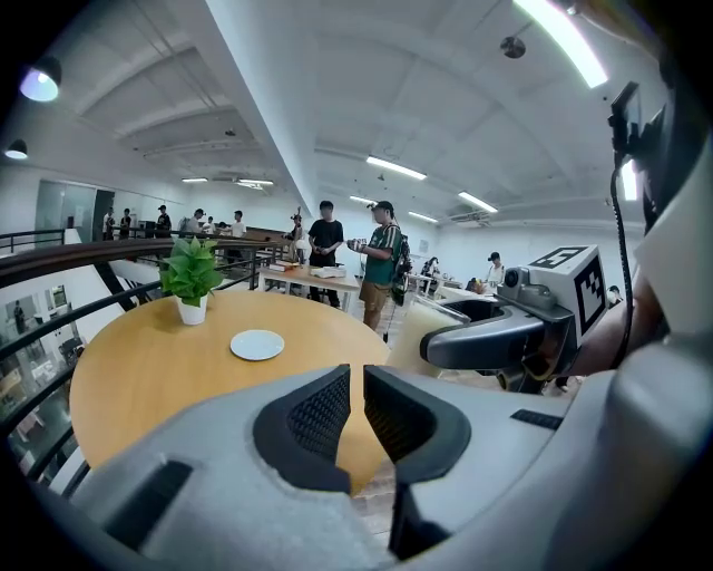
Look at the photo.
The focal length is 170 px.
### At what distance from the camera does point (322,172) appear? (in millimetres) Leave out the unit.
4370

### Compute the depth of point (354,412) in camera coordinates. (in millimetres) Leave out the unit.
294

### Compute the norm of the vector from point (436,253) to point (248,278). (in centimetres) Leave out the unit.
642.7

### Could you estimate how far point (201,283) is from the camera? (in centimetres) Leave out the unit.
41.1

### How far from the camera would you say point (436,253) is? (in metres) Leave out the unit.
6.305

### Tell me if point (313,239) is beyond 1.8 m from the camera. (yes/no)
yes

